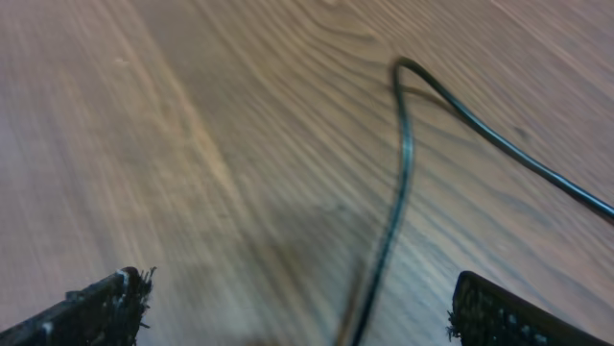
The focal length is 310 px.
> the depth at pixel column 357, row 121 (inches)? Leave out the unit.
7.1
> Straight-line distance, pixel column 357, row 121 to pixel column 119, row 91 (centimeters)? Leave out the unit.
14.6
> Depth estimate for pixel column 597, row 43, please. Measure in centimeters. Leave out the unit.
20.2
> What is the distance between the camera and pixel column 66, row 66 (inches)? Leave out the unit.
7.7
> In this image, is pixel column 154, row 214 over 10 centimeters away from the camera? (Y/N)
Y
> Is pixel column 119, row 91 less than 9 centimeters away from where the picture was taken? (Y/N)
N
